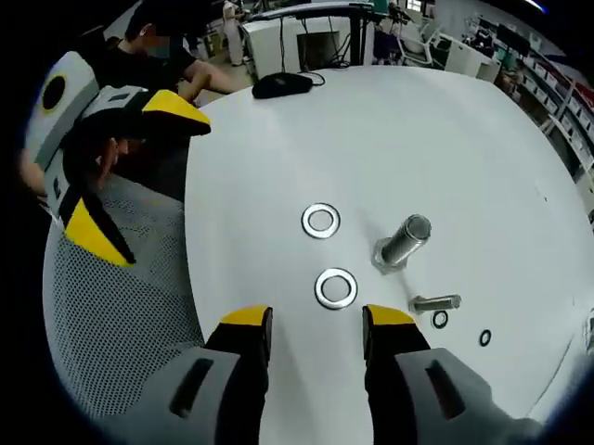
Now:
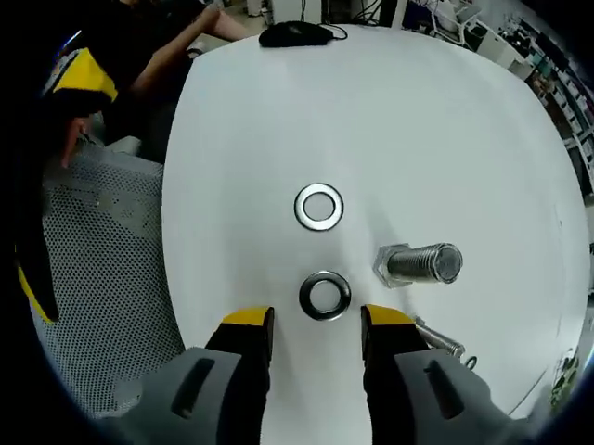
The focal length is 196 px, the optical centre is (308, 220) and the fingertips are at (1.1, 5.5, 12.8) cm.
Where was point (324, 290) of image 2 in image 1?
[334, 284]
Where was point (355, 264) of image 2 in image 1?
[356, 260]
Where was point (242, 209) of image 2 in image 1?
[259, 230]
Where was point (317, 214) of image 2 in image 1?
[320, 226]
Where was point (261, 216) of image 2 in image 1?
[275, 233]
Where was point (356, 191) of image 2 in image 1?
[350, 204]
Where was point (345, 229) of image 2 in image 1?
[344, 234]
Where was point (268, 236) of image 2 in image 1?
[283, 248]
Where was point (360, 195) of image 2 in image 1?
[353, 206]
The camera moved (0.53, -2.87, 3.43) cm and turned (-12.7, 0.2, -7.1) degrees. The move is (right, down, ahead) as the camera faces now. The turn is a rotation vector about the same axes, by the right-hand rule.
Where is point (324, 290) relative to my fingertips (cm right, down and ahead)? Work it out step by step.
Same point in image 1: (334, 284)
Lens distortion: small
With the camera's turn undone = (334, 284) rotated by (12.7, -0.2, 7.1) degrees = (327, 241)
Shift in y = 241 - 290 = -49 px
Pixels from centre = 241 - 220 = 21 px
Depth = (focal length × move down - pixels from centre × move ahead) / shift = (196 × (-2.87) - 21 × 3.43) / (-49) = (-562.52 - 72.03) / (-49) = -634.55 / (-49) = 12.9 cm
Right of the camera ≈ 1.1 cm
Down from the camera ≈ 4.8 cm
From the fingertips = (right, down, depth) - fingertips = (1.1, 4.8, 12.9) - (1.1, 5.5, 12.8) = (0.0, -0.7, 0.1) cm
Between the fingers? yes
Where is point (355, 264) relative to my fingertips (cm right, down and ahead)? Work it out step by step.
Same point in image 1: (356, 260)
Lens distortion: small
With the camera's turn undone = (356, 260) rotated by (12.7, -0.2, 7.1) degrees = (352, 222)
Shift in y = 222 - 264 = -42 px
Pixels from centre = 222 - 220 = 2 px
Depth = (focal length × move down - pixels from centre × move ahead) / shift = (196 × (-2.87) - 2 × 3.43) / (-42) = (-562.52 - 6.86) / (-42) = -569.38 / (-42) = 13.6 cm
Right of the camera ≈ 3.3 cm
Down from the camera ≈ 3.2 cm
From the fingertips = (right, down, depth) - fingertips = (3.3, 3.2, 13.6) - (1.1, 5.5, 12.8) = (2.2, -2.3, 0.8) cm
Between the fingers? no
